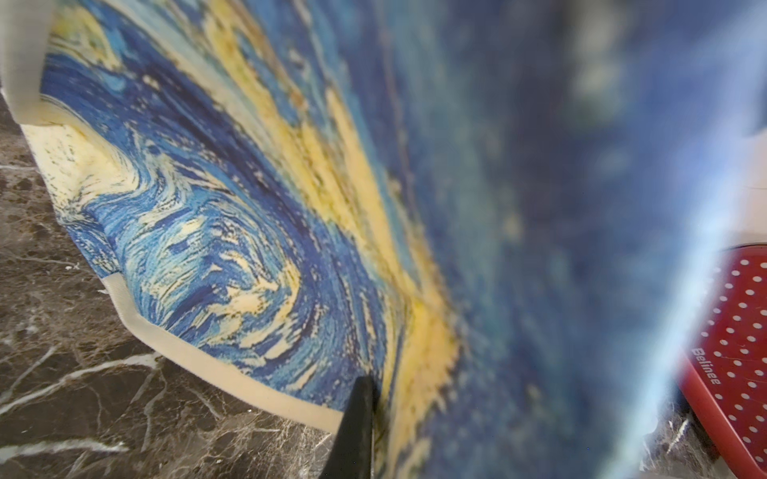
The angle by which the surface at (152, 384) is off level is 0 degrees.
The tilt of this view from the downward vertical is 37 degrees.
